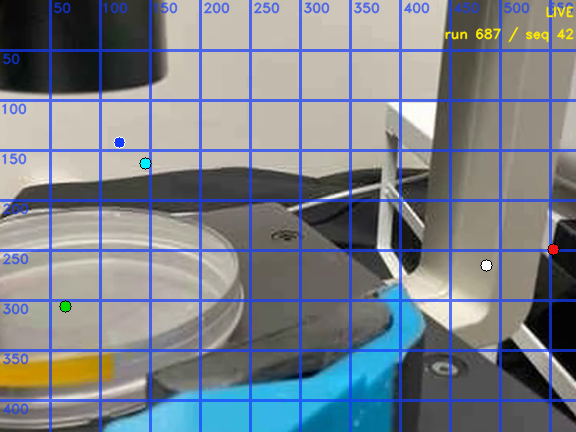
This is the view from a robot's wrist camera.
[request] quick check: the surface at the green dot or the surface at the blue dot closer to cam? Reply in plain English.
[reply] It's the surface at the green dot.
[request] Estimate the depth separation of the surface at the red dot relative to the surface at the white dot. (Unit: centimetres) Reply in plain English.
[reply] 12.9 cm.
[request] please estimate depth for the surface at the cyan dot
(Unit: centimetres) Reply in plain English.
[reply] About 93.8 cm from the camera.
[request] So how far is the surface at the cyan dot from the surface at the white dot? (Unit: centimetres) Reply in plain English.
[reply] 74.4 cm
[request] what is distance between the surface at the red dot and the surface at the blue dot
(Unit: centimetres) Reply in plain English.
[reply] Somewhere around 66.4 cm.
